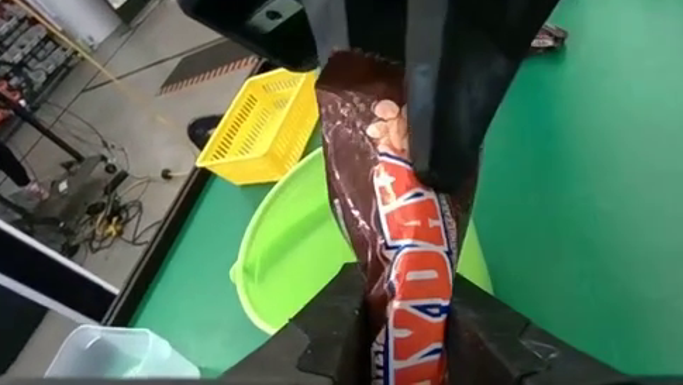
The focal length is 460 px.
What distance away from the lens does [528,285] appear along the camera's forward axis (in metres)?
0.299

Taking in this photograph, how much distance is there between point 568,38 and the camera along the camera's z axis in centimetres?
42.7

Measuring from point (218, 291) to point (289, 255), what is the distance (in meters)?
0.178

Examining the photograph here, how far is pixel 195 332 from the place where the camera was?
1.443 feet

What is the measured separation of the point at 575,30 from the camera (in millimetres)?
430

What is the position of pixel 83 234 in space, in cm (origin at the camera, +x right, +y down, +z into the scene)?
(-157.6, 26.0, 281.7)

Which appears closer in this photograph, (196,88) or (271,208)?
(271,208)

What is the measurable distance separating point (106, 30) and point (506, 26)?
6622 mm

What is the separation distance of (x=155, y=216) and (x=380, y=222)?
2.634 metres

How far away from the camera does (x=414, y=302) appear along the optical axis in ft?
0.266

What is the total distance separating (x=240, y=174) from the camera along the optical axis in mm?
522

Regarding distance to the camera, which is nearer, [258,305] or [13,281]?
[258,305]

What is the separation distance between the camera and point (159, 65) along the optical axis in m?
4.214

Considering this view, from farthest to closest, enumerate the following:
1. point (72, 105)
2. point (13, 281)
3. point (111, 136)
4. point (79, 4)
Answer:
1. point (79, 4)
2. point (72, 105)
3. point (111, 136)
4. point (13, 281)

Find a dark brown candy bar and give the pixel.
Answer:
(392, 213)

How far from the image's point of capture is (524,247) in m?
0.317

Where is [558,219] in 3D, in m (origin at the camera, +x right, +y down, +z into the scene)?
(0.154, 0.019, 0.318)

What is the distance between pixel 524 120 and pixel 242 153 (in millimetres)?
333
